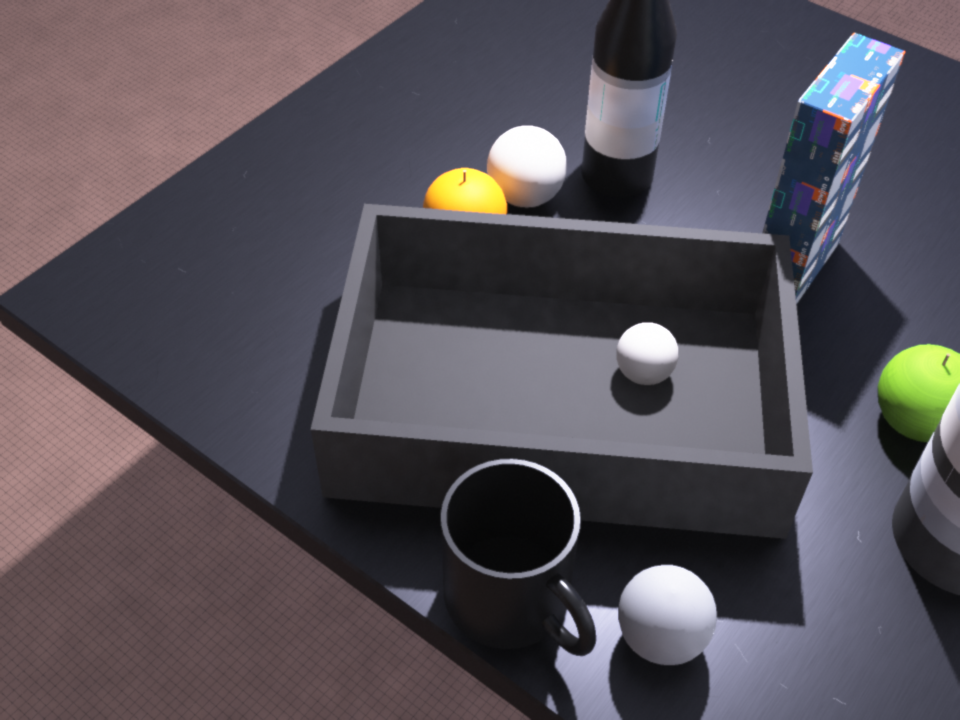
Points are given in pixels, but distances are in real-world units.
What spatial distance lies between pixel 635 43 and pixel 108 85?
4.625 feet

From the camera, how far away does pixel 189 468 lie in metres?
1.50

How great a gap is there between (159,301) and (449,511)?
12.88 inches

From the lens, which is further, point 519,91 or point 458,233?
point 519,91

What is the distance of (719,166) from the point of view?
97.1 centimetres

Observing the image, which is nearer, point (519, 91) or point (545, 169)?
point (545, 169)

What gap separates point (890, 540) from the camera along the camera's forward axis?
2.437 ft

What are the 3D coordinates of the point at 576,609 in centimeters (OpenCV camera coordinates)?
(5.2, 13.5, 63.0)

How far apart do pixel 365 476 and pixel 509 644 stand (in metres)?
0.14

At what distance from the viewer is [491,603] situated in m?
0.65

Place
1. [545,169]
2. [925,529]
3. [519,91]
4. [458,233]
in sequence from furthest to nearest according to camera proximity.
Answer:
[519,91] > [545,169] > [458,233] > [925,529]

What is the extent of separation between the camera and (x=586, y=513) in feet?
2.44

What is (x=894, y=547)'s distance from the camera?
739mm

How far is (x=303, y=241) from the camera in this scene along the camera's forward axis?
91.0 centimetres

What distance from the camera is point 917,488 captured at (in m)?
0.71

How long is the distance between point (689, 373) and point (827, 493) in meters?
0.13

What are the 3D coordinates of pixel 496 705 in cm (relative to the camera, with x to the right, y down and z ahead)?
(1.8, 38.6, 130.0)
